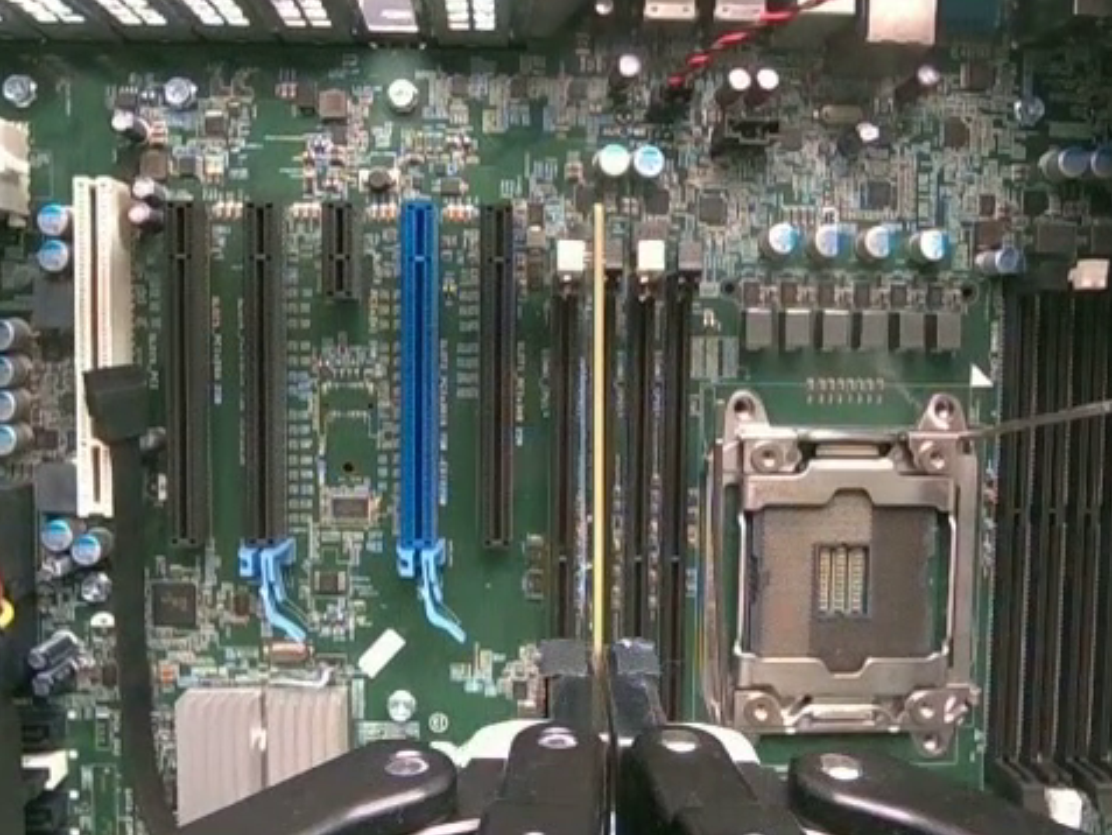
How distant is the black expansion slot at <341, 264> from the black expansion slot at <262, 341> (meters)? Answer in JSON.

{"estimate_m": 0.029}

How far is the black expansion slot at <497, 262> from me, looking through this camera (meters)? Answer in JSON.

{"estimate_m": 0.240}

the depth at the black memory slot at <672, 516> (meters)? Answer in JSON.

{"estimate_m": 0.251}

